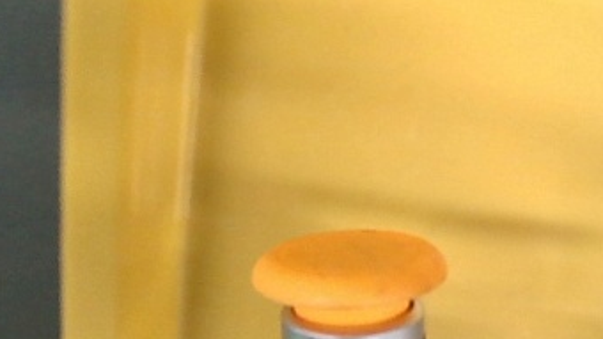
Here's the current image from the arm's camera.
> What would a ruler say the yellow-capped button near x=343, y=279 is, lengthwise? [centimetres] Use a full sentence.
Along its longest axis, the yellow-capped button near x=343, y=279 measures 4 cm.
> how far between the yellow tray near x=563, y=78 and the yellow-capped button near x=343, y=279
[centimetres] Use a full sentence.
The estimated distance from the yellow-capped button near x=343, y=279 to the yellow tray near x=563, y=78 is 9 cm.
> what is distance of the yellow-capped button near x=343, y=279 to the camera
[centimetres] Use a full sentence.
The z-distance from the camera to the yellow-capped button near x=343, y=279 is 13 cm.
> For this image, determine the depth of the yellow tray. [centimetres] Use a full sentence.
The z-distance from the camera to the yellow tray is 19 cm.
